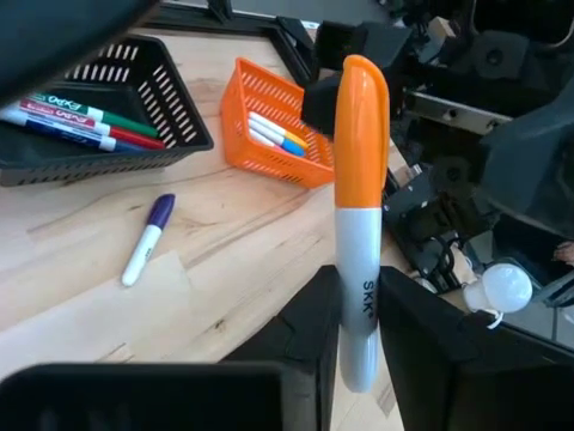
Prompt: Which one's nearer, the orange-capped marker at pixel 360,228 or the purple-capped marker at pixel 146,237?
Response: orange-capped marker

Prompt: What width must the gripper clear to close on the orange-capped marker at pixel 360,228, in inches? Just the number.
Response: 0.5

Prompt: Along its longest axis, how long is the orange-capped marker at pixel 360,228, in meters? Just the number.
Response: 0.088

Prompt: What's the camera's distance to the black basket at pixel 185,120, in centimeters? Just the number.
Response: 33.7

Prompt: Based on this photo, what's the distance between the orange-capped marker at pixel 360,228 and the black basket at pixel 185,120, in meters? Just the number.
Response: 0.286

